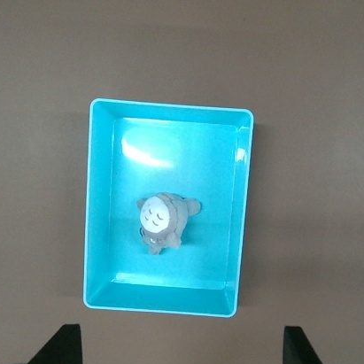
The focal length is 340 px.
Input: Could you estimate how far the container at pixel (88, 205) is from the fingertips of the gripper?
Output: Approx. 405mm.
